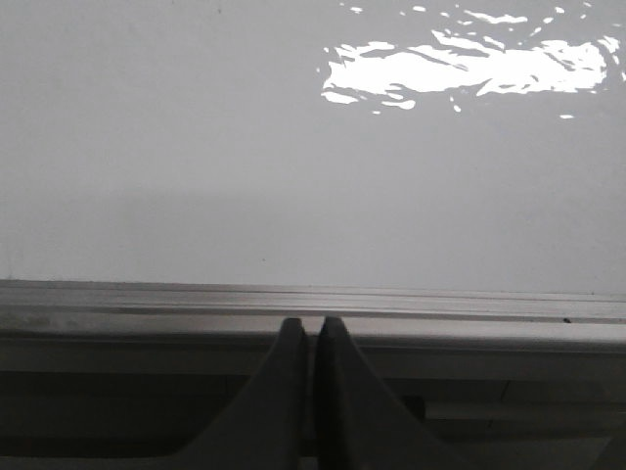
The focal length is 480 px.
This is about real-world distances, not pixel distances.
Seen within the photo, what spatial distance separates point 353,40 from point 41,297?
161mm

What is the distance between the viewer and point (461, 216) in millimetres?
194

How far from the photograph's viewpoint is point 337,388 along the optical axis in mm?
82

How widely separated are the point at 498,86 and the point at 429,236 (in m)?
0.070

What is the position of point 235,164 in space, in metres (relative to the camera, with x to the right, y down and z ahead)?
(-0.032, -0.021, 0.197)

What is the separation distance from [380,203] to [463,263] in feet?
0.133

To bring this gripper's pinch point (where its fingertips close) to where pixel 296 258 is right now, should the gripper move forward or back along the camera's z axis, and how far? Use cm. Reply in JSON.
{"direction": "forward", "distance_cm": 7.5}

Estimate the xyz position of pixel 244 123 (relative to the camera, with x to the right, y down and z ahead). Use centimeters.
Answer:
(-2.9, -3.8, 20.0)

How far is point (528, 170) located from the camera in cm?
19.7

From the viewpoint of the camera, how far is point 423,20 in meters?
0.206

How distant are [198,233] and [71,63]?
0.090 metres

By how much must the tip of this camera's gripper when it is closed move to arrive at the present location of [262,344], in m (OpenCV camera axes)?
(-0.019, 0.016, 0.066)

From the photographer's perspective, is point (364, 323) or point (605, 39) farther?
point (605, 39)

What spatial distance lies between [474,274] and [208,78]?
13.5 cm

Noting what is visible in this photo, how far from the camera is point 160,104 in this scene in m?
0.201

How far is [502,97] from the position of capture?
0.662 feet

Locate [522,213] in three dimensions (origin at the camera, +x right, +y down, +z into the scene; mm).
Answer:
(84, -1, 194)

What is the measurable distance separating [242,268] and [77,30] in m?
0.122

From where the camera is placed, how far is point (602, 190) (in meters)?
0.196

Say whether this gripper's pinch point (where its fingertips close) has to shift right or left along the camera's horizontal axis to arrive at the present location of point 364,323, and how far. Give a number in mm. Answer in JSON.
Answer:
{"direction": "right", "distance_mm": 20}

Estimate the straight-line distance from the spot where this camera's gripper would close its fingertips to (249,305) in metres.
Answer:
0.072

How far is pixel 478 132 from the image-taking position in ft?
0.654

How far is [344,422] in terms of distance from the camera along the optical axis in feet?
0.237

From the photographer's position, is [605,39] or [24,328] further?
[605,39]
